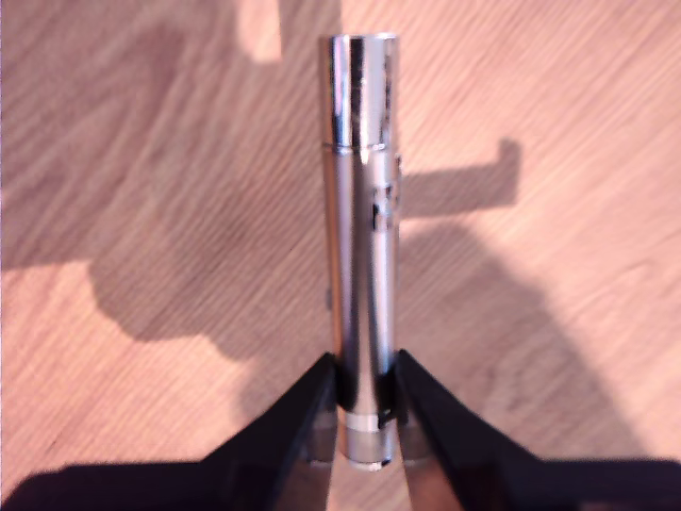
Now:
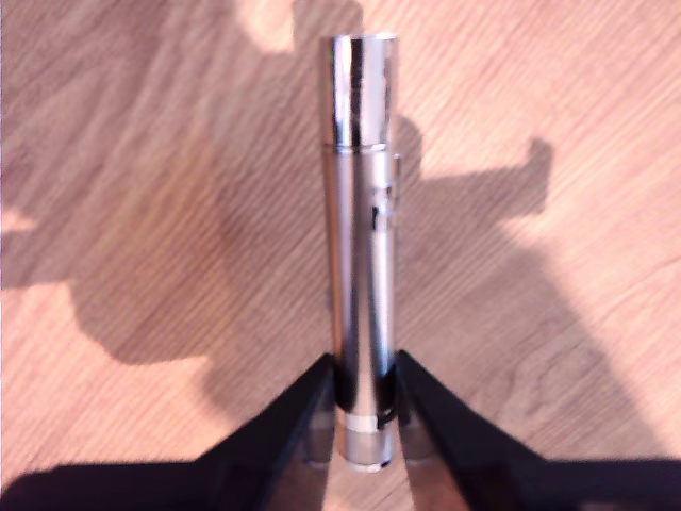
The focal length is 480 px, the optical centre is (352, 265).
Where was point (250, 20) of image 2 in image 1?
[253, 54]
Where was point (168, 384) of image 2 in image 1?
[176, 376]
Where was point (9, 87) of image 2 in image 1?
[47, 110]
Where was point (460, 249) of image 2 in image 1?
[439, 253]
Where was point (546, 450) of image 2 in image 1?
[527, 446]
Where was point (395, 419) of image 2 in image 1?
moved
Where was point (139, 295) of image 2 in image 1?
[153, 292]
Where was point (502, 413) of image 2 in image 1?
[484, 409]
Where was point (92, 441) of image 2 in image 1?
[105, 429]
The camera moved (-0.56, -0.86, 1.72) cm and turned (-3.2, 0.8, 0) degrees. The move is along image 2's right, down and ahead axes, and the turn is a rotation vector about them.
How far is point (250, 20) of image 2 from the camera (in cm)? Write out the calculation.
Match in image 1: (253, 54)
Lens distortion: small
Corrected for the turn = (253, 54) rotated by (3.2, -0.8, 0) degrees = (243, 20)
Disparity in x = 243 - 250 = -7 px, too small to triangulate
Estimated depth: about 11.5 cm
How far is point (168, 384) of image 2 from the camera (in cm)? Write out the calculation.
Match in image 1: (176, 376)
Lens distortion: small
Corrected for the turn = (176, 376) rotated by (3.2, -0.8, 0) degrees = (170, 349)
Disparity in y = 349 - 384 = -35 px
Pixels from centre = 349 - 265 = 84 px
Depth = (focal length * move down - pixels from centre * move ahead) / disparity = (480 * (-0.86) - 84 * 1.72) / (-35) = (-412.8 - 144.48) / (-35) = -557.28 / (-35) = 15.9 cm
